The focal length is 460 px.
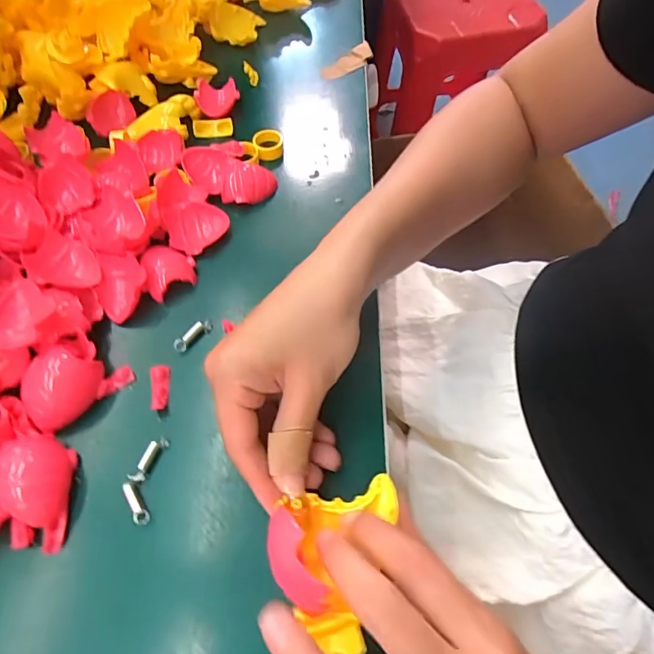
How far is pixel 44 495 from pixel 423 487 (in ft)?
0.782

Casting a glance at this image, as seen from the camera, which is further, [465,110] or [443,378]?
[443,378]

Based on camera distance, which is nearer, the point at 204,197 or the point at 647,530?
the point at 647,530

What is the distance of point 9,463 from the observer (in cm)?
22.8

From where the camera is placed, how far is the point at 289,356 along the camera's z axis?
0.211 m

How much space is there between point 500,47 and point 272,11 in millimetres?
707

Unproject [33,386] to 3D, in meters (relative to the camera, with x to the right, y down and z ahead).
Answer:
(-0.164, 0.033, 0.250)

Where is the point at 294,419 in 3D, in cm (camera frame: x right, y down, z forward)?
(-1.6, 4.3, 21.7)

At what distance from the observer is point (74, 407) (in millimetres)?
256

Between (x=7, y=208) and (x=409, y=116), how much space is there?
1.345 metres

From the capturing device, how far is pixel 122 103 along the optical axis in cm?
37.7

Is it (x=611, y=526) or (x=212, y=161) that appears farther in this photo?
(x=212, y=161)

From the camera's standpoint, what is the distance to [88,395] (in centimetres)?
26.1

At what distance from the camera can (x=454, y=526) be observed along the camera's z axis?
0.325 metres

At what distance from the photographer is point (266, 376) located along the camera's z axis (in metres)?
0.213

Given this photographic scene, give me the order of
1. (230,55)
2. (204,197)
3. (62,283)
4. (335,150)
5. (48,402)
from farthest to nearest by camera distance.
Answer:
(230,55) → (335,150) → (204,197) → (62,283) → (48,402)

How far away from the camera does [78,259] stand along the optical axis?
29.6 cm

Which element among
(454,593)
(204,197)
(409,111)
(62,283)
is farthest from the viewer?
(409,111)

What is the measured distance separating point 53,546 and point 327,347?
17.2cm

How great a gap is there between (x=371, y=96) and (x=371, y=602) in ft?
1.498

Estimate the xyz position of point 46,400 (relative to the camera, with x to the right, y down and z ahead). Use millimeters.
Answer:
(-155, 40, 247)

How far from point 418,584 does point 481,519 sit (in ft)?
0.543

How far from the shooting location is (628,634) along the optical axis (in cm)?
29.2
